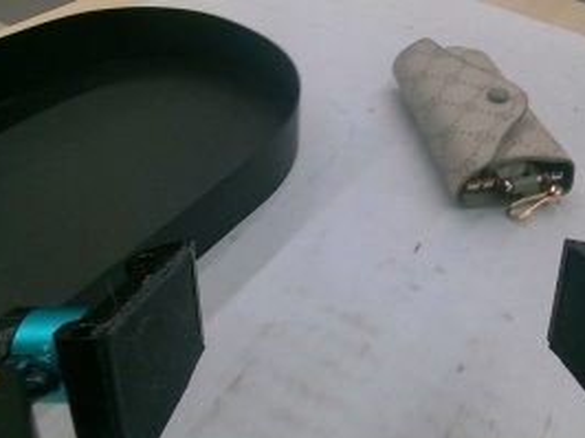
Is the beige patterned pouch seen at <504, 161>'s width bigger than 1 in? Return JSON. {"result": true}
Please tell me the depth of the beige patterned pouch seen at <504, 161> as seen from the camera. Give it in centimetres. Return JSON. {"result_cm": 21.3}
